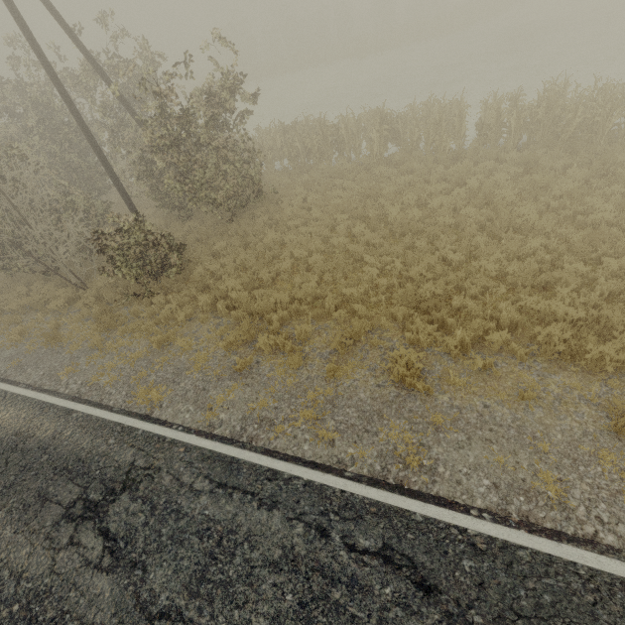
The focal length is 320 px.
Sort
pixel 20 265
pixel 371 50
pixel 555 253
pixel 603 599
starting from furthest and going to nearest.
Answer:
pixel 371 50 > pixel 20 265 > pixel 555 253 > pixel 603 599

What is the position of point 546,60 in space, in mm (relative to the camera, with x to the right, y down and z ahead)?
(14865, -16059, 20032)

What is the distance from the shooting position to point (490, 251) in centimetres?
810

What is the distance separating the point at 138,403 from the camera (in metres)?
7.74

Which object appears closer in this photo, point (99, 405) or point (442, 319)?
point (442, 319)

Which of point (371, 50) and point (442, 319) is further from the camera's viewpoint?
point (371, 50)

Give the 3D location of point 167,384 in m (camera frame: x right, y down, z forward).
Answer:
(-3.68, 1.82, 8.07)

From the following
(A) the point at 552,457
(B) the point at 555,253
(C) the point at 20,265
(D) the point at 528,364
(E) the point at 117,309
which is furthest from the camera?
(C) the point at 20,265

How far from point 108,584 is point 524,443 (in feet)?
23.2

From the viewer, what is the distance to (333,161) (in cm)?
1646

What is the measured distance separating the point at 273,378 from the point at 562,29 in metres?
35.0

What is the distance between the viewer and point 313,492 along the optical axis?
536cm

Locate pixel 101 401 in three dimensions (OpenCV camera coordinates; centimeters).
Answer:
(-538, 226, 814)

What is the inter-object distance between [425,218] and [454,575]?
9.47 metres

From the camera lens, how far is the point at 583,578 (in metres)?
3.95

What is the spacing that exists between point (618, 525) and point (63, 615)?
26.8 feet

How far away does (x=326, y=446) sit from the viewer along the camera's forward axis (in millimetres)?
6004

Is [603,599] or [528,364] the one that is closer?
[603,599]

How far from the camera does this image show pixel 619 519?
172 inches

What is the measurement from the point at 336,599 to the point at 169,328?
7.51 m

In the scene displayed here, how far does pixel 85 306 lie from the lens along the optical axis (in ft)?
38.4
